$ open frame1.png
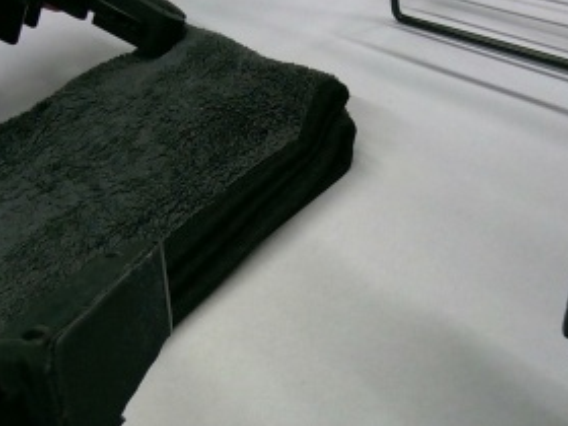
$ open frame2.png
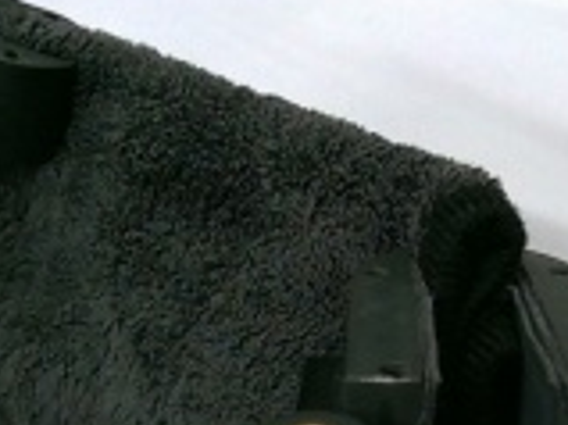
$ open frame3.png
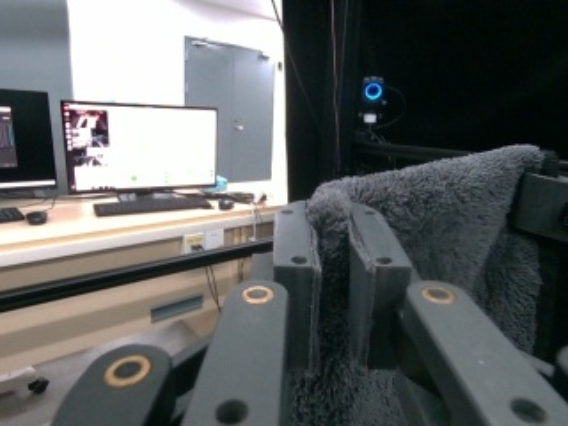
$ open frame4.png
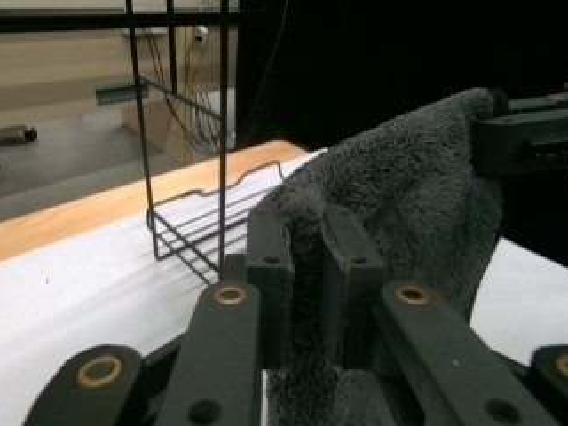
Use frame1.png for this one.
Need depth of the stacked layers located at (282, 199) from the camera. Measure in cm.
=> 17.1 centimetres or so.
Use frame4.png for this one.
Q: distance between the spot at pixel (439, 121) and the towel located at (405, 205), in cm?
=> approx 4.0 centimetres
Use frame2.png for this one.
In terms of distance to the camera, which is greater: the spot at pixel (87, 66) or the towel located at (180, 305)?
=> The spot at pixel (87, 66) lies farther out.
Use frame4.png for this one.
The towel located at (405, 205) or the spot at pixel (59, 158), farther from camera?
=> The spot at pixel (59, 158) is deeper.
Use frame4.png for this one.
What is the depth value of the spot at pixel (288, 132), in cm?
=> Approximately 167.5 centimetres.
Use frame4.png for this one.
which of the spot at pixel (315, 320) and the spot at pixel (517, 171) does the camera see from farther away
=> The spot at pixel (517, 171) is further away.
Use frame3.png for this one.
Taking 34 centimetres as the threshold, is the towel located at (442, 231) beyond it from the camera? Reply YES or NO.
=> NO
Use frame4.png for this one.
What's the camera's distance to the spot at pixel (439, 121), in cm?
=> Its depth is about 16.0 centimetres.
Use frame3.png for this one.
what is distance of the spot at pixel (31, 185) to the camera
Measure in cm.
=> 143.0 centimetres, roughly.
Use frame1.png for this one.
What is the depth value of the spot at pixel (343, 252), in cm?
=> Somewhere near 16.0 centimetres.
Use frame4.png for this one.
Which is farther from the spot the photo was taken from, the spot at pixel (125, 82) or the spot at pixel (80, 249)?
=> The farther one is the spot at pixel (125, 82).
